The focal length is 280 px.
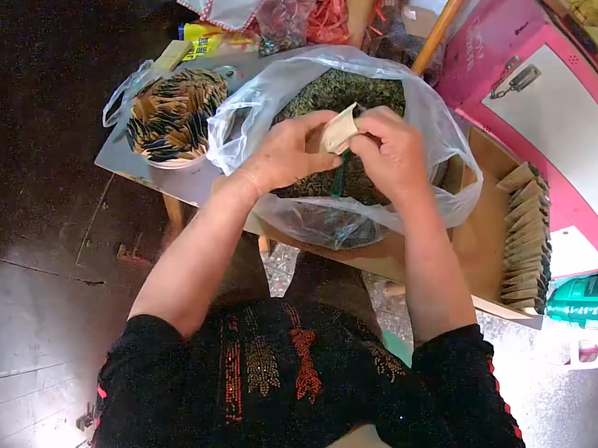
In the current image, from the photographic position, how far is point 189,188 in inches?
17.67

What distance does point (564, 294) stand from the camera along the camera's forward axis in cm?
109.8

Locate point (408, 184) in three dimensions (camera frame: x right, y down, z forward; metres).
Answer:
(0.110, -0.041, 0.269)

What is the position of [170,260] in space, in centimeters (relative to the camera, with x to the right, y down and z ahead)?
(-13.1, 3.6, 26.4)

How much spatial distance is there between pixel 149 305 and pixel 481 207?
2.048 feet

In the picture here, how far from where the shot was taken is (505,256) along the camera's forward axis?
1.648 feet

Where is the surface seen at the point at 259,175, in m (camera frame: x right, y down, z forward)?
(-0.041, -0.050, 0.285)

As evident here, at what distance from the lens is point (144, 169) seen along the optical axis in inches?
17.18

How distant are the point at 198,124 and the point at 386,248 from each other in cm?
34.0

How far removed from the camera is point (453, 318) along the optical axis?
28.1 centimetres

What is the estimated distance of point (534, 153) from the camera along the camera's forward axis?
23.94 inches

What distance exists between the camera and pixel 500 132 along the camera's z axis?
58.7cm

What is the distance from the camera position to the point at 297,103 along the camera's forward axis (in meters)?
0.411

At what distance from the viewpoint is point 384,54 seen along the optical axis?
30.24 inches
